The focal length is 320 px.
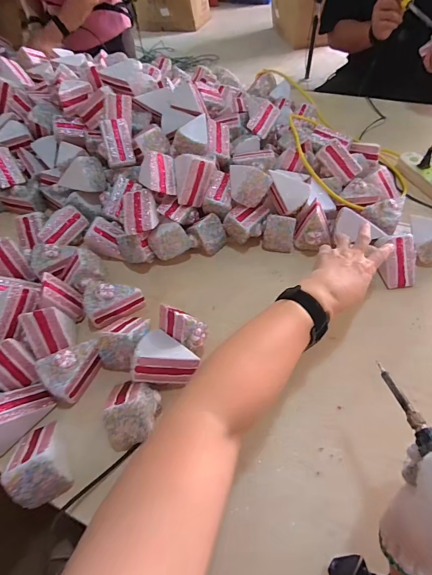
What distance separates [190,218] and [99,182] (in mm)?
206

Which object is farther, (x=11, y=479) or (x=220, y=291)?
(x=220, y=291)

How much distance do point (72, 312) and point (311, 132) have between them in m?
0.625

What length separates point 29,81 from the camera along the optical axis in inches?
34.28

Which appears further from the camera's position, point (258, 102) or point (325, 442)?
point (258, 102)

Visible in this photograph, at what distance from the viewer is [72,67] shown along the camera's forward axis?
80.7 centimetres

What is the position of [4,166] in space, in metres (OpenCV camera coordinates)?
(-0.437, -0.254, 0.686)

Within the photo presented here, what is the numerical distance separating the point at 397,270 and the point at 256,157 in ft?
1.156

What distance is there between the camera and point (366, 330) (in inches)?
23.45

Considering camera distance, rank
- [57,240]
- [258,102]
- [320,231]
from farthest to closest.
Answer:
[258,102] → [57,240] → [320,231]

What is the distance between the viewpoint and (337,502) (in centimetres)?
37.9

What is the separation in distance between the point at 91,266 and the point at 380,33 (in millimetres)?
959

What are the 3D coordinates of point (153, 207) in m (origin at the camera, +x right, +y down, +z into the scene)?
(-0.108, -0.142, 0.569)

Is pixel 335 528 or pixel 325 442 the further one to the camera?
pixel 325 442

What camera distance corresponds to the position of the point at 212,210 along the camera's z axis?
0.603m

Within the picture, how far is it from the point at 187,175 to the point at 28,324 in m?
0.341

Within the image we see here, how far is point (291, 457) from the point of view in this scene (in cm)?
40.7

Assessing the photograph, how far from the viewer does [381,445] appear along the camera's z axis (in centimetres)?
40.6

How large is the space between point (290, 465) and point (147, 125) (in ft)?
2.295

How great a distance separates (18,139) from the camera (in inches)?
28.98

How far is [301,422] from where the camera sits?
430 mm

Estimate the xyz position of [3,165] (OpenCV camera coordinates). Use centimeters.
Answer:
(-43.9, -25.4, 68.6)

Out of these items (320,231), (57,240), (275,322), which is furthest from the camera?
(57,240)
